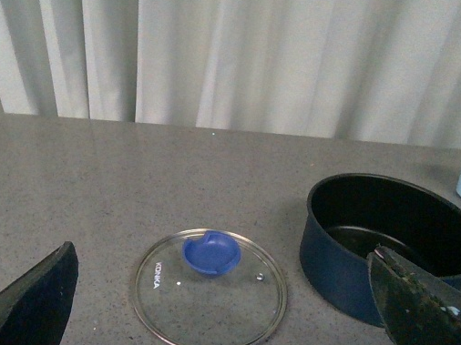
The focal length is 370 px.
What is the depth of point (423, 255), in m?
0.430
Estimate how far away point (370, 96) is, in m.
0.686
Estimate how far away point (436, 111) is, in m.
0.685
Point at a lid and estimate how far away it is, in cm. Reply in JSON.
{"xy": [218, 303], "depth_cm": 38.1}
